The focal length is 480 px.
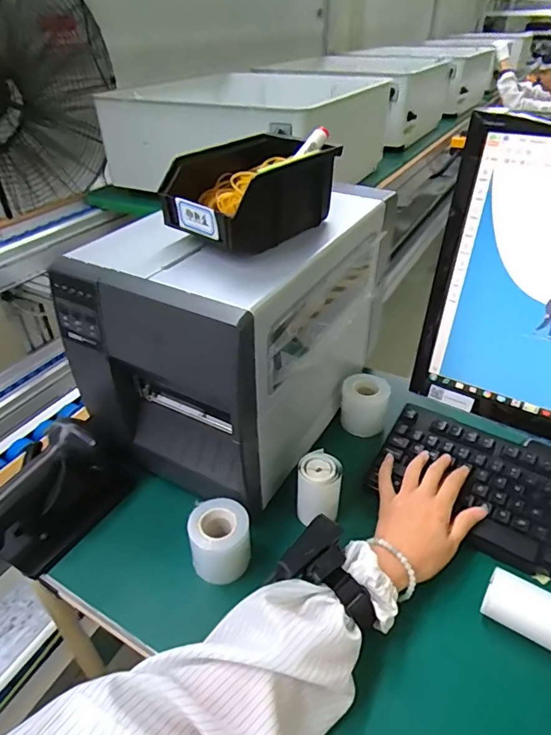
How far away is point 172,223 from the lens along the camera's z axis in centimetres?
48.0

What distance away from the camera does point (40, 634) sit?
751 mm

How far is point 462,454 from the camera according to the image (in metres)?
0.57

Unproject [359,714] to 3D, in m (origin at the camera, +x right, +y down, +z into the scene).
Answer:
(0.068, 0.283, 0.387)

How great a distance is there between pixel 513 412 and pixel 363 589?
1.029 ft

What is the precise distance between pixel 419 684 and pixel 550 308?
368 millimetres

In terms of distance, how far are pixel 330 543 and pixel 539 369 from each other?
0.29 metres

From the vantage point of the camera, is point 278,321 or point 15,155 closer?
point 278,321

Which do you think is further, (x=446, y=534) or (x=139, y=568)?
(x=139, y=568)

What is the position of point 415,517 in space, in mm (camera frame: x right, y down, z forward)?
(143, 153, 486)

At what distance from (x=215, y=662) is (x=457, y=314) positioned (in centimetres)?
41.0

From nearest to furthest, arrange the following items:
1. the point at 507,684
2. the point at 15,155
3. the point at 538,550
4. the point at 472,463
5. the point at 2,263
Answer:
the point at 507,684
the point at 538,550
the point at 472,463
the point at 2,263
the point at 15,155

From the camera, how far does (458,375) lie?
0.56 metres

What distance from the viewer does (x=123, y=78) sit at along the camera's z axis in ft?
5.83

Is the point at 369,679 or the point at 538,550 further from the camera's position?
the point at 538,550

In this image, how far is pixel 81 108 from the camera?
4.976 feet

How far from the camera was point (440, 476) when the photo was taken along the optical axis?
1.734 feet

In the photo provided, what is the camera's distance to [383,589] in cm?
41.9

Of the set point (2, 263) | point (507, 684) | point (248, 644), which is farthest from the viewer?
point (2, 263)

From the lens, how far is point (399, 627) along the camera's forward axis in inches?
17.32

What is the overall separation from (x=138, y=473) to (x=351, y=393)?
29.1 centimetres

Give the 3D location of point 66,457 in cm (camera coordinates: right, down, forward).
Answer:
(-22.0, 9.4, 50.0)

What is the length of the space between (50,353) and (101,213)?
1.401ft
